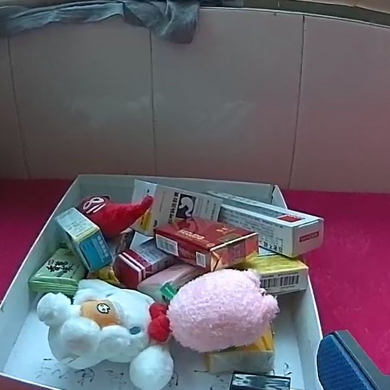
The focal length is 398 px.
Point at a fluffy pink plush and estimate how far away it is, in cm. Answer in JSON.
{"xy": [223, 311], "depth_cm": 26.7}
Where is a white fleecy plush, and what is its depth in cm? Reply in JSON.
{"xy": [92, 325], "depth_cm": 26.1}
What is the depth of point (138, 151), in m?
0.55
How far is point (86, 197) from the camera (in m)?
0.51
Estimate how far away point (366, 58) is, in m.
0.45
